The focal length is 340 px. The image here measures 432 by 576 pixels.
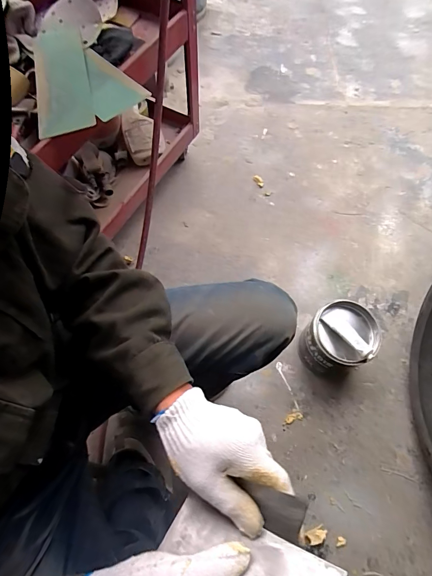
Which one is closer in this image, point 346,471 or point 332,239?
point 346,471

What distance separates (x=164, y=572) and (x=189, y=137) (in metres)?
1.019

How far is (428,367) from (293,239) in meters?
0.493

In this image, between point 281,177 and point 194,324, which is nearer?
point 194,324

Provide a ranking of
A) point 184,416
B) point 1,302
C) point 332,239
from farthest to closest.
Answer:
point 332,239, point 184,416, point 1,302

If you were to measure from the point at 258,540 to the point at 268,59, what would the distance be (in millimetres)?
1512

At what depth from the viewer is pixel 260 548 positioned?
0.286m

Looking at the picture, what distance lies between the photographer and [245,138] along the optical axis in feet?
3.886

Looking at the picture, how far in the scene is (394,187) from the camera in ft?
3.646

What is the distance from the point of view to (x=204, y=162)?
114.0cm

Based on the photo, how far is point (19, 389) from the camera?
0.312 m

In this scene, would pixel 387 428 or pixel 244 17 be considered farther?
pixel 244 17

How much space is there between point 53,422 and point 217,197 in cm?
84.2

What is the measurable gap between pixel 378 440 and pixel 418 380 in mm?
172

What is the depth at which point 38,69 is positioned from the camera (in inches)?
25.96

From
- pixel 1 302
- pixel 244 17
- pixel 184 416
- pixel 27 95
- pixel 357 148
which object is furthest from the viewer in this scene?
pixel 244 17

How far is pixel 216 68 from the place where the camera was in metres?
1.294

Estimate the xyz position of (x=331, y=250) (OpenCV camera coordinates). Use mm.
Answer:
(347, -113, 1023)

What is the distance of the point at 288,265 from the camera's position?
1016mm

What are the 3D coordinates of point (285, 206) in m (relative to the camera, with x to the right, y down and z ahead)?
(0.223, -0.263, 1.093)

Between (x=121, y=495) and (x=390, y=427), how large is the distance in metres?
0.633

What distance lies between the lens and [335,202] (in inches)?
43.46

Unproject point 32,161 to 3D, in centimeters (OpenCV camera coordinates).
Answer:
(-17.9, -12.4, 33.1)
